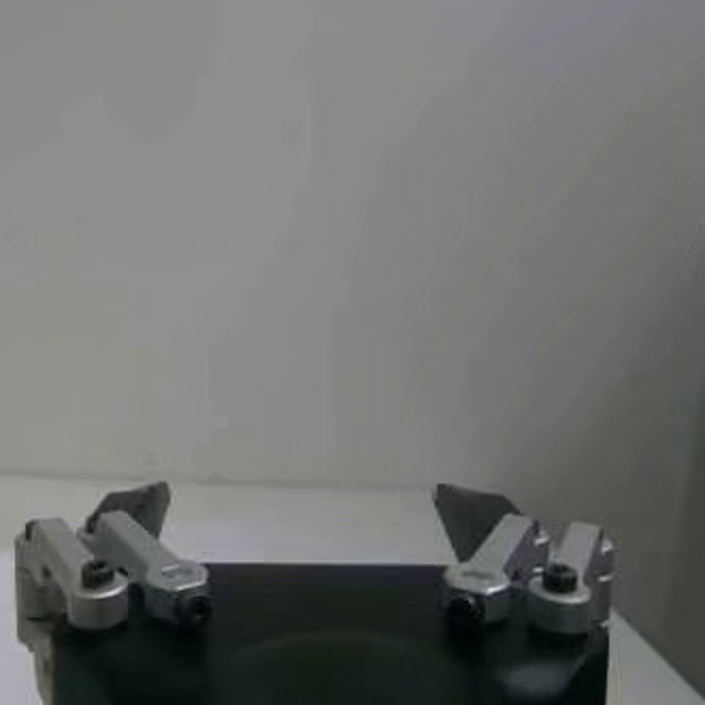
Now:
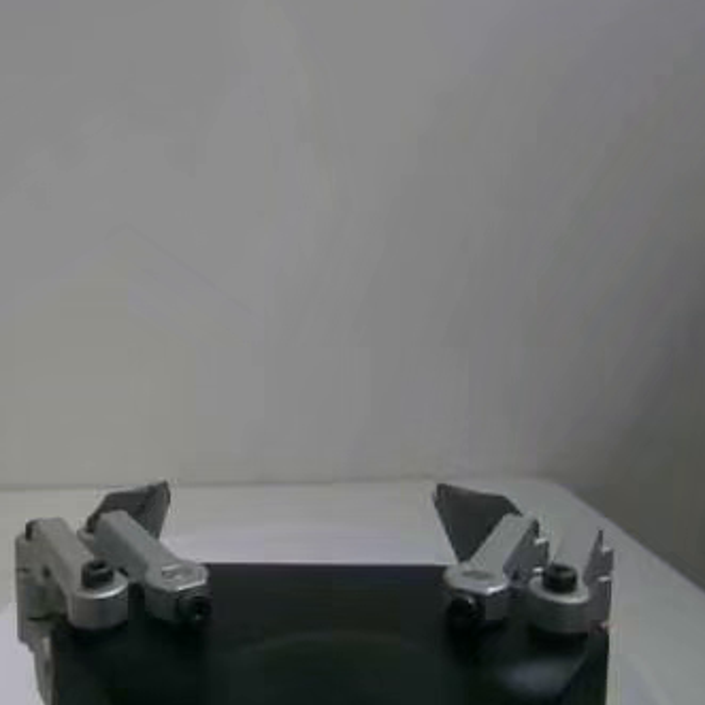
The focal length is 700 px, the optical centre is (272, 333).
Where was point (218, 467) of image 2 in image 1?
[172, 464]
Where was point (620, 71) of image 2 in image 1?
[591, 97]
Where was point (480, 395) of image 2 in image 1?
[435, 408]
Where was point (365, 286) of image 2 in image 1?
[327, 294]
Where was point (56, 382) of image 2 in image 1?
[18, 370]
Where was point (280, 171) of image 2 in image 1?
[249, 176]
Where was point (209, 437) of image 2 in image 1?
[165, 434]
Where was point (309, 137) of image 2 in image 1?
[280, 144]
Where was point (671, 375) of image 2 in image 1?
[626, 401]
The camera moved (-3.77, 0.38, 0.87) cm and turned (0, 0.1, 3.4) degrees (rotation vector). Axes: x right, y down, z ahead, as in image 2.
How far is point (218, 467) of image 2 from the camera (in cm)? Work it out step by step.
Same point in image 1: (172, 464)
Lens distortion: small
Corrected for the turn = (172, 464) rotated by (0, -0.1, -3.4) degrees = (179, 470)
Disparity in x = 179 - 218 = -39 px
Pixels from centre = 179 - 272 = -93 px
Depth = (focal length × move right - pixels from centre × move ahead) / disparity = (700 × (-3.77) - (-93) × 0.87) / (-39) = (-2639 - (-80.91)) / (-39) = -2558.09 / (-39) = 65.6 cm
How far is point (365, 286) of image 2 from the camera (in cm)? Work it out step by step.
Same point in image 1: (327, 294)
Lens distortion: small
Corrected for the turn = (327, 294) rotated by (0, -0.1, -3.4) degrees = (323, 291)
Disparity in x = 323 - 365 = -42 px
Pixels from centre = 323 - 272 = 51 px
Depth = (focal length × move right - pixels from centre × move ahead) / disparity = (700 × (-3.77) - 51 × 0.87) / (-42) = (-2639 - 44.37) / (-42) = -2683.37 / (-42) = 63.9 cm
